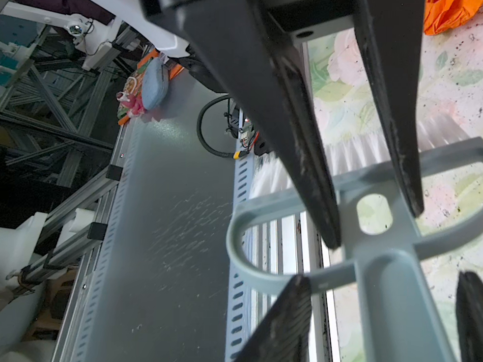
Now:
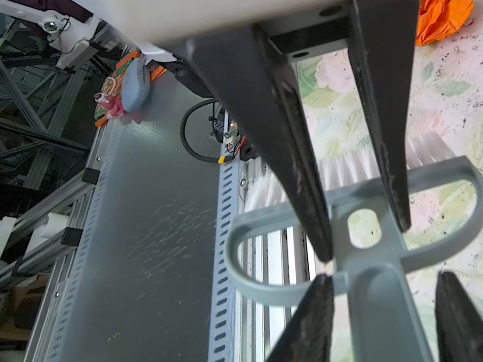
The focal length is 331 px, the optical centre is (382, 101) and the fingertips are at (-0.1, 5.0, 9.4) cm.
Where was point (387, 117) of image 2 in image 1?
[395, 91]
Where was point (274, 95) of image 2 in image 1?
[273, 67]
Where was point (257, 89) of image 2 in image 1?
[254, 62]
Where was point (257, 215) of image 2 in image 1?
[261, 202]
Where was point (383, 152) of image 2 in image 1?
[393, 130]
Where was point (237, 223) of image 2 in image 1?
[241, 210]
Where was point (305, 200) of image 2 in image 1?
[309, 182]
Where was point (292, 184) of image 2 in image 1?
[295, 164]
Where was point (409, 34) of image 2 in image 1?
[419, 4]
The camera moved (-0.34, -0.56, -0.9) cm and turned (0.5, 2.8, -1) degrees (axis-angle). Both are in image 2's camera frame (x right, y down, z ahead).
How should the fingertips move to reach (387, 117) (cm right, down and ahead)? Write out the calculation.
In image 1: (395, 91)
Lens distortion: small, but non-square pixels can throw off triangulation
Depth ≈ 10.8 cm
Right of the camera = (x - centre x) * depth / focal length = (387 - 382) * 10.8 / 331 = 0.2 cm
Down from the camera = (y - centre y) * depth / focal length = (117 - 101) * 10.8 / 331 = 0.5 cm
Offset = (right, down, depth) - fingertips = (0.2, 0.5, 10.8) - (-0.1, 5.0, 9.4) = (0.3, -4.5, 1.4) cm
If I closed now, would that point be between the fingertips? no
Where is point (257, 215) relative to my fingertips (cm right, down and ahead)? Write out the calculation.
In image 1: (261, 202)
Lens distortion: small
Without the rotation = (261, 202) rotated by (-0.5, -2.8, 1) degrees = (240, 205)
Shift in x = 240 - 257 = -17 px
Pixels from centre = 240 - 382 = -142 px
Depth = (focal length * move right - pixels from centre * move ahead) / shift = (331 * (-0.34) - (-142) * (-0.9)) / (-17) = (-112.54 - 127.8) / (-17) = -240.34 / (-17) = 14.1 cm
Right of the camera ≈ -5.4 cm
Down from the camera ≈ 4.5 cm
Offset = (right, down, depth) - fingertips = (-5.4, 4.5, 14.1) - (-0.1, 5.0, 9.4) = (-5.3, -0.5, 4.7) cm
If I closed now, would that point be between the fingertips? no
